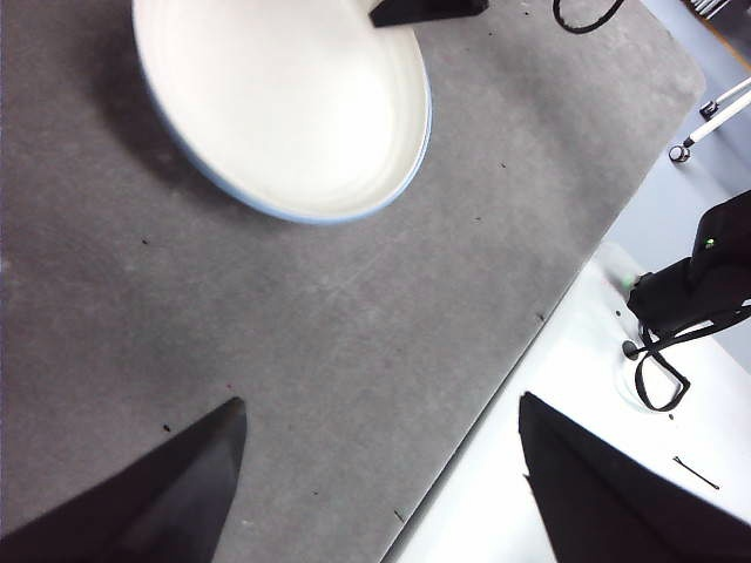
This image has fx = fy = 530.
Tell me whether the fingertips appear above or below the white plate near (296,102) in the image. Below.
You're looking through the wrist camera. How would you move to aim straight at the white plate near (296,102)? 7.1 centimetres to the left, 5.6 centimetres up.
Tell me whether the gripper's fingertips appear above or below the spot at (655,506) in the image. Above.
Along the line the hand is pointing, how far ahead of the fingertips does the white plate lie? 34.3 centimetres.
